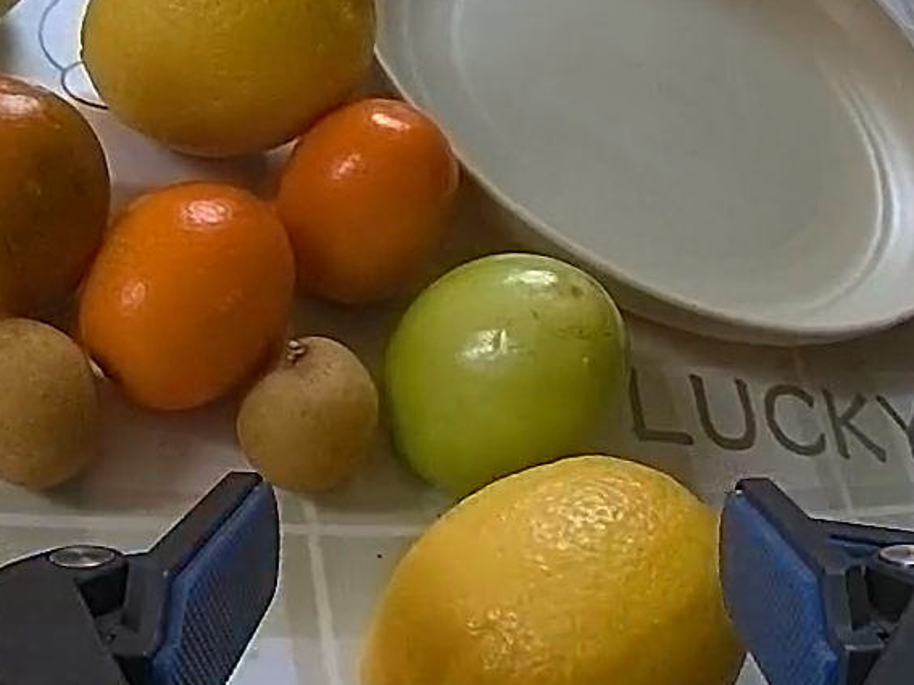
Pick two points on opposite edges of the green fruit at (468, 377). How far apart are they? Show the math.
Actual span ≈ 4.6 cm
Opposite edges: (384, 407), (623, 325)
Apparent span = √((623 − 384)² + (407 − 325)²) = 253 px
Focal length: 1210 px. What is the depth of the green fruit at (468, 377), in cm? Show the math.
Depth = focal length × actual span / apparent span = 1210 × 4.6 / 253 = 22.0 cm
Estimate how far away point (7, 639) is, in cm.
8.5
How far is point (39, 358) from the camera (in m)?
0.189
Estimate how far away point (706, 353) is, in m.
0.284
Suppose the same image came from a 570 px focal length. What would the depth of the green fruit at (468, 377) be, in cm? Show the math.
Depth = focal length × actual span / apparent span = 570 × 4.6 / 253 = 10.4 cm
